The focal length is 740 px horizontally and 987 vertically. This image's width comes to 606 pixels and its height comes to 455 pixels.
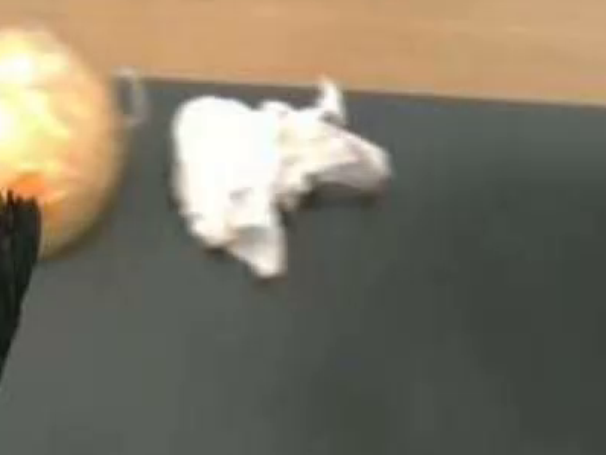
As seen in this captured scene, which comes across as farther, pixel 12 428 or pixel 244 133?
pixel 244 133

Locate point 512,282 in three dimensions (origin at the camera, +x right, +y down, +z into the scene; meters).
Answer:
(0.081, 0.016, 0.287)

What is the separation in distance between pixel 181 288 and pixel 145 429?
0.055 m

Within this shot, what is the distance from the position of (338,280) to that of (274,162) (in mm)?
42

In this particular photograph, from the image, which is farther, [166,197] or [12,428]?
[166,197]

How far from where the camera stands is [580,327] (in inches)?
10.65

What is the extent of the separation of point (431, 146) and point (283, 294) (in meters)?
0.118

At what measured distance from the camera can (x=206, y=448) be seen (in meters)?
0.222

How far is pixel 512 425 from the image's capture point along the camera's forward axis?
0.237 meters

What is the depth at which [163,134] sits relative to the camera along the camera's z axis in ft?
1.142

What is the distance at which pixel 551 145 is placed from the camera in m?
0.365

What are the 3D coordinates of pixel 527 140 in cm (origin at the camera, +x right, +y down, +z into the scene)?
(11.0, -3.2, 36.5)

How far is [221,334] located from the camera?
25.6 centimetres

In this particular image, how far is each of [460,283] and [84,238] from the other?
0.475 feet

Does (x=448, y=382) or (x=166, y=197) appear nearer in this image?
(x=448, y=382)

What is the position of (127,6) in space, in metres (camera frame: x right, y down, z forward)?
(-0.115, -0.108, 0.478)

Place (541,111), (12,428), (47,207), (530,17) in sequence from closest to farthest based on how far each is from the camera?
(12,428)
(47,207)
(541,111)
(530,17)

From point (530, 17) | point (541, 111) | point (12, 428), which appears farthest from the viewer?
point (530, 17)

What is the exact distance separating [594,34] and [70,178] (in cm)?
35.5

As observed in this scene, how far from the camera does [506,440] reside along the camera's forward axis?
23.1 centimetres

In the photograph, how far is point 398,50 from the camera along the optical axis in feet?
1.452

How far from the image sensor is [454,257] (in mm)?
295

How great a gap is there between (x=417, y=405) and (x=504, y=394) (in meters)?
0.030
